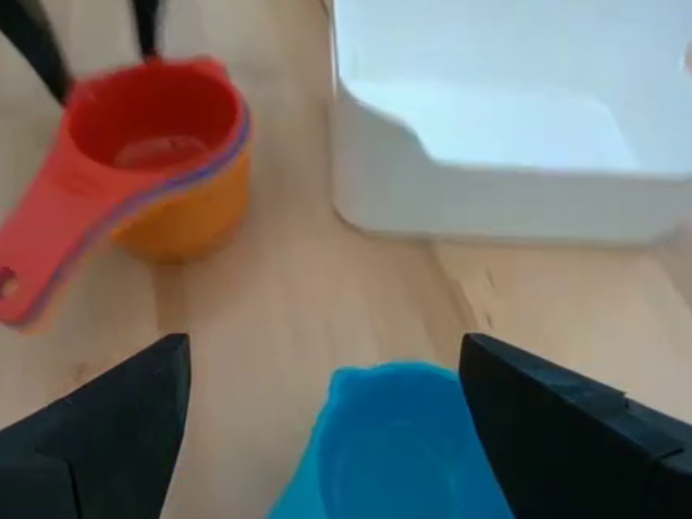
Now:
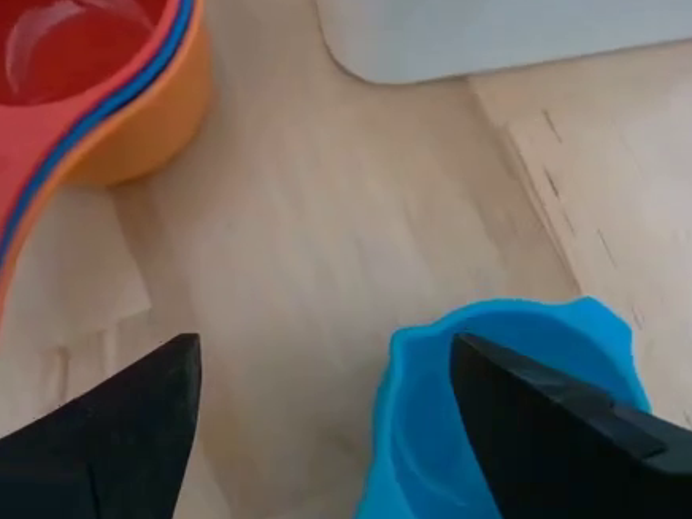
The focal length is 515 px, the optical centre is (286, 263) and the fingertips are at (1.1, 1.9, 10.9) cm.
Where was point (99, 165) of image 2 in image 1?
[156, 233]
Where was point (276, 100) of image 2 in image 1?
[289, 230]
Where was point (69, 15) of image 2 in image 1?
[162, 147]
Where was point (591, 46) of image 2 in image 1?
[524, 235]
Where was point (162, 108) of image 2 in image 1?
[211, 199]
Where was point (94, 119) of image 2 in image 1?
[165, 187]
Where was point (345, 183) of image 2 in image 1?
[328, 292]
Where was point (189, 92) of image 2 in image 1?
[229, 199]
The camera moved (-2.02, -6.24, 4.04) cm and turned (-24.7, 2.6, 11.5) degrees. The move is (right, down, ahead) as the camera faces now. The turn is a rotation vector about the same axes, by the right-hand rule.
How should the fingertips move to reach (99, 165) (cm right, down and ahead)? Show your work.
Same point in image 1: (156, 233)
Lens distortion: small
Without the rotation = (156, 233) rotated by (24.7, -2.6, -11.5) degrees = (85, 23)
Shift in y = 23 - 165 = -142 px
Pixels from centre = 23 - 263 = -240 px
Depth = (focal length · move down - pixels from centre · move ahead) / shift = (515 · (-6.24) - (-240) · 4.04) / (-142) = (-3213.6 - (-969.6)) / (-142) = -2244 / (-142) = 15.8 cm
Right of the camera = (x - centre x) · depth / focal length = (99 - 286) · 15.8 / 515 = -5.7 cm
Down from the camera = (y - centre y) · depth / focal length = (165 - 263) · 15.8 / 515 = -3.0 cm
From the fingertips = (right, down, depth) - fingertips = (-5.7, -3.0, 15.8) - (1.1, 1.9, 10.9) = (-6.8, -4.9, 4.9) cm
Between the fingers? no
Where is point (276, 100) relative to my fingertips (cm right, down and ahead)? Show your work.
Same point in image 1: (289, 230)
Lens distortion: small
Without the rotation = (289, 230) rotated by (24.7, -2.6, -11.5) degrees = (232, -11)
Shift in y = -11 - 100 = -111 px
Pixels from centre = -11 - 263 = -274 px
Depth = (focal length · move down - pixels from centre · move ahead) / shift = (515 · (-6.24) - (-274) · 4.04) / (-111) = (-3213.6 - (-1106.96)) / (-111) = -2106.64 / (-111) = 19.0 cm
Right of the camera = (x - centre x) · depth / focal length = (276 - 286) · 19.0 / 515 = -0.4 cm
Down from the camera = (y - centre y) · depth / focal length = (100 - 263) · 19.0 / 515 = -6.0 cm
From the fingertips = (right, down, depth) - fingertips = (-0.4, -6.0, 19.0) - (1.1, 1.9, 10.9) = (-1.5, -7.9, 8.1) cm
Between the fingers? no
